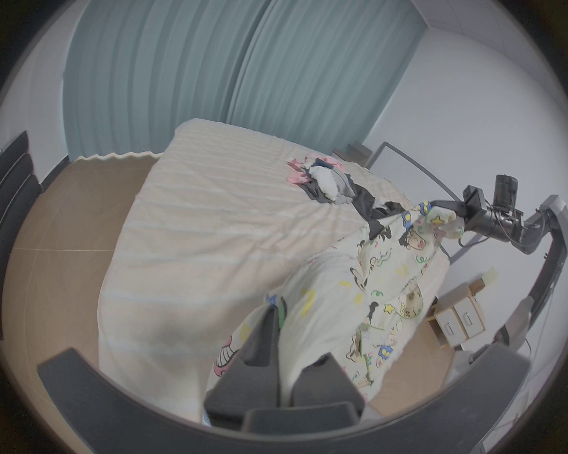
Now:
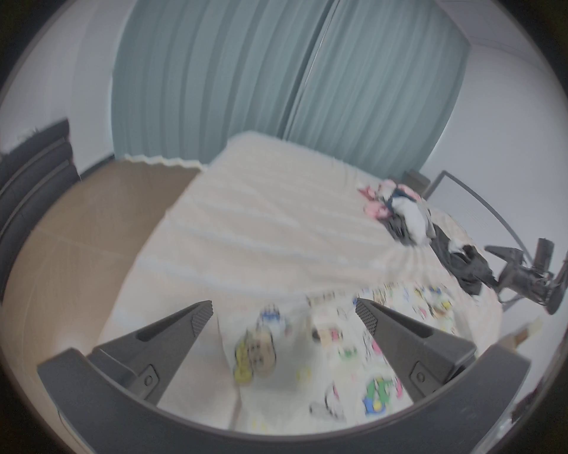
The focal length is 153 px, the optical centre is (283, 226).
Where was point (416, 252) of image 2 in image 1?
[332, 208]
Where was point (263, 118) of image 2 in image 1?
[207, 102]
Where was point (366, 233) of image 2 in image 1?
[281, 194]
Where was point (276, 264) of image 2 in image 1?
[206, 215]
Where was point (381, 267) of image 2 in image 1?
[288, 215]
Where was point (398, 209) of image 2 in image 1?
[313, 175]
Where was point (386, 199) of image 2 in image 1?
[307, 168]
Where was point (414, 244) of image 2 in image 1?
[332, 201]
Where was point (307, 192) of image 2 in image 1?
[237, 169]
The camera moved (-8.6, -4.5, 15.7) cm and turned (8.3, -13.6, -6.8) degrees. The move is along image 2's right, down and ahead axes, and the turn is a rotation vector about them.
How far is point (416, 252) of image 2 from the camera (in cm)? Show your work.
Match in image 1: (332, 208)
Lens distortion: too large to triangulate
Depth by eye ≈ 38.8 cm
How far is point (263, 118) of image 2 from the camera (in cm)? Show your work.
Match in image 1: (207, 102)
Lens distortion: too large to triangulate
Depth by eye ≈ 104.3 cm
